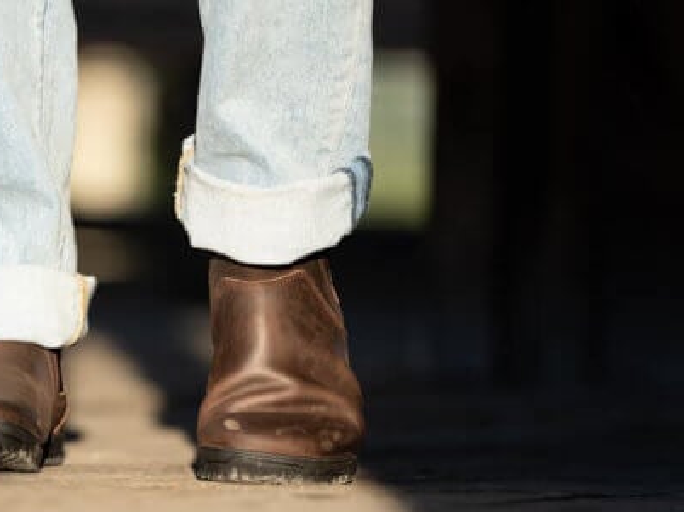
need width of the brown leather boot at (278,378)
Use m. Format: JSON
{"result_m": 0.10}
What depth does the camera see the rolled denim cuff at (269,213) at in m? Format: JSON
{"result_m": 1.83}
Report the point-to-point distance between the brown leather boot at (278,378) and the rolled denim cuff at (269,213). Use m. Format: JSON
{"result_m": 0.11}
